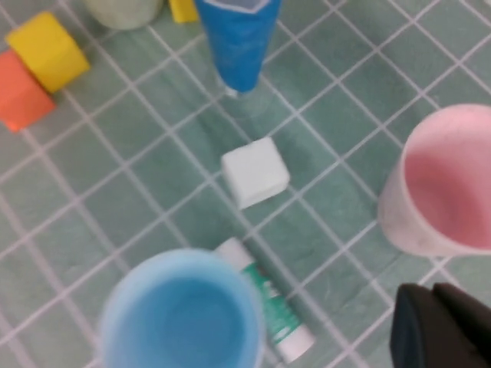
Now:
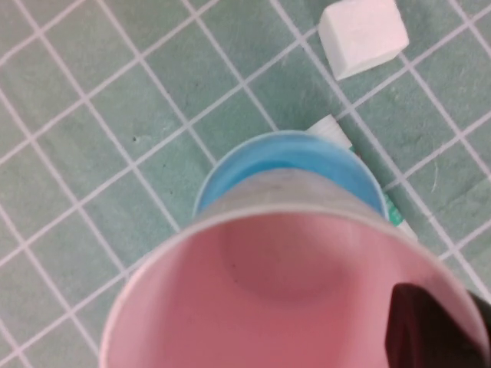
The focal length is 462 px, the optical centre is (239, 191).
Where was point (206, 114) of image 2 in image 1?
[132, 243]
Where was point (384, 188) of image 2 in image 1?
[286, 298]
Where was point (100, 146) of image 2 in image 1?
[36, 277]
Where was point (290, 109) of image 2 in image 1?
[203, 235]
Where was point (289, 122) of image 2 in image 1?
[203, 245]
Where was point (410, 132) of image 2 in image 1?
[303, 248]
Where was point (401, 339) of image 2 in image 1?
on the gripper
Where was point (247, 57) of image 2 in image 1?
[166, 195]
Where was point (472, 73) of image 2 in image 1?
[346, 199]
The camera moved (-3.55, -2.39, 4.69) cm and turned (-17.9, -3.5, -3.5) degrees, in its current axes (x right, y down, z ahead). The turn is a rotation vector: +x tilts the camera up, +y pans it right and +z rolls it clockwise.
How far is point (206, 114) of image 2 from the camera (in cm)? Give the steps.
In image 1: (132, 243)
Lens distortion: small
Without the rotation = (132, 243) rotated by (17.9, 3.5, 3.5) degrees = (162, 92)
Shift in x = 162 - 206 = -44 px
Pixels from centre = 162 - 239 = -77 px
Depth = (focal length * move right - pixels from centre * move ahead) / shift = (462 * (-3.55) - (-77) * 4.69) / (-44) = (-1640.1 - (-361.13)) / (-44) = -1278.97 / (-44) = 29.1 cm
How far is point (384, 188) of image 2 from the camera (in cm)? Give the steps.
In image 1: (286, 298)
Lens distortion: small
Without the rotation = (286, 298) rotated by (17.9, 3.5, 3.5) degrees = (311, 155)
Shift in x = 311 - 384 = -73 px
Pixels from centre = 311 - 239 = 72 px
Depth = (focal length * move right - pixels from centre * move ahead) / shift = (462 * (-3.55) - 72 * 4.69) / (-73) = (-1640.1 - 337.68) / (-73) = -1977.78 / (-73) = 27.1 cm
